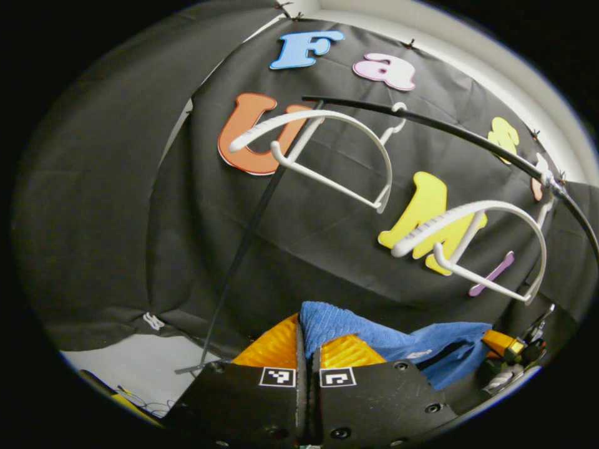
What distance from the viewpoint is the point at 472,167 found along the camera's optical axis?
44.1cm

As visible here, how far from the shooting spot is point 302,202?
54.5 centimetres

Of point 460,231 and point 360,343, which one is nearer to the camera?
point 360,343

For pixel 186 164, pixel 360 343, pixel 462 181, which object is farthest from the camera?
pixel 186 164

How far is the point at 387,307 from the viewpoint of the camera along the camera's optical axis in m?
0.552

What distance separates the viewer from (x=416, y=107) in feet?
1.421

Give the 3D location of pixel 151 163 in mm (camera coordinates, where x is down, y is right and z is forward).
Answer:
(-216, -461, 465)

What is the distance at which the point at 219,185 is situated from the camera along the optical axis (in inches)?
22.26

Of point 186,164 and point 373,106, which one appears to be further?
point 186,164

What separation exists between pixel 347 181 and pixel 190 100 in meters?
0.614

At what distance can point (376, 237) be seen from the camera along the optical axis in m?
0.529

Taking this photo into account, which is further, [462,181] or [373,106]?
[462,181]

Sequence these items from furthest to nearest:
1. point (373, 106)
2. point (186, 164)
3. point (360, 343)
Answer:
point (186, 164)
point (373, 106)
point (360, 343)

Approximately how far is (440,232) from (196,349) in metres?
1.211

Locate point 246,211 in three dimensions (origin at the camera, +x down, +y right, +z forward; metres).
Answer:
(-0.045, -0.158, 0.574)

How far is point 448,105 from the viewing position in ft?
1.325

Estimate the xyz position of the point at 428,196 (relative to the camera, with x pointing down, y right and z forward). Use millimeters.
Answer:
(-95, 363, 476)

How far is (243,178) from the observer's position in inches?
21.69

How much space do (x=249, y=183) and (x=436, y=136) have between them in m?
0.593

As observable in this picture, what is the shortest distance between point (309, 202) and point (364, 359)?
0.493 m

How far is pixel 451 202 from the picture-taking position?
473 mm

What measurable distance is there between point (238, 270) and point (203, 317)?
432mm

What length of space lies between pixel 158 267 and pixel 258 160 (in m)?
0.616
